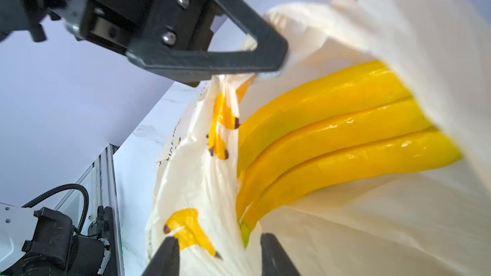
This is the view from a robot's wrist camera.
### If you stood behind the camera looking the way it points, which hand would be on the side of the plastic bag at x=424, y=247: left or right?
right

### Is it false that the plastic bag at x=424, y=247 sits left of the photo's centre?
yes

